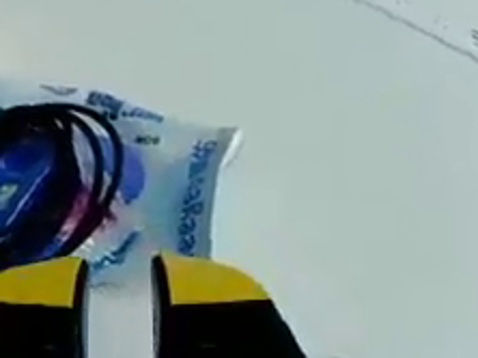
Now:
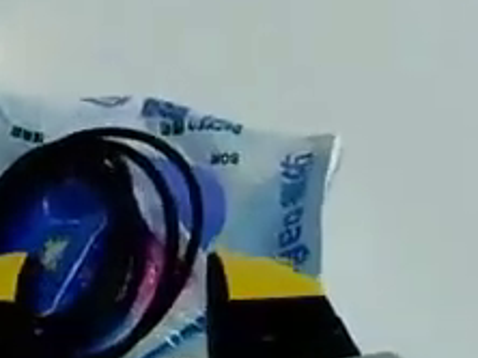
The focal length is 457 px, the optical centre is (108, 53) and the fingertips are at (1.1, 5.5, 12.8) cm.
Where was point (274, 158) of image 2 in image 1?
[188, 143]
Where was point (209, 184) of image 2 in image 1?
[133, 158]
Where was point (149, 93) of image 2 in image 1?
[94, 87]
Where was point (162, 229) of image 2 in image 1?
[91, 178]
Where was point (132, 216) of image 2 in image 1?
[70, 165]
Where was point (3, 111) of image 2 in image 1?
out of view
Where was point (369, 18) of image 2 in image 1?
[284, 47]
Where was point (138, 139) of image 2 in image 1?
[82, 111]
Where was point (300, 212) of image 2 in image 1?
[200, 181]
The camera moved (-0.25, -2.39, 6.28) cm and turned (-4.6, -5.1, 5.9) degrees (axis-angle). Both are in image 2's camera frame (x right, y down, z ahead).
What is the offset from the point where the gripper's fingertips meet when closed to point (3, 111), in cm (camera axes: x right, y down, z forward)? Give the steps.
In image 1: out of view, so can't triangulate
Depth: about 24.3 cm
Right of the camera: about -5.7 cm
Down from the camera: about 3.2 cm
From the fingertips = (right, down, depth) - fingertips = (-5.7, 3.2, 24.3) - (1.1, 5.5, 12.8) = (-6.8, -2.3, 11.5) cm
Is that point where the fingertips would close? no
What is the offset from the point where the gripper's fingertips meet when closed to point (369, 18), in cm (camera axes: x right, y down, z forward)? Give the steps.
In image 1: (284, 47)
Lens distortion: too large to triangulate
Depth: about 25.6 cm
Right of the camera: about 16.6 cm
Down from the camera: about -2.2 cm
From the fingertips = (right, down, depth) - fingertips = (16.6, -2.2, 25.6) - (1.1, 5.5, 12.8) = (15.5, -7.7, 12.8) cm
Is that point where the fingertips would close? no
